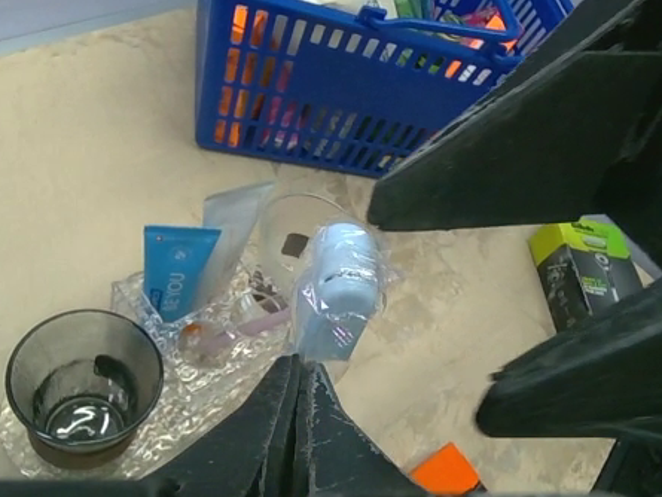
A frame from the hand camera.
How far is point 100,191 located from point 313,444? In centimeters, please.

49.6 cm

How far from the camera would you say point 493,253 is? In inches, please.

26.4 in

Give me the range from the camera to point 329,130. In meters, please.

0.593 m

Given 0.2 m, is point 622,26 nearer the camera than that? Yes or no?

Yes

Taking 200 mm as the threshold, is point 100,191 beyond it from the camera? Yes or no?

Yes

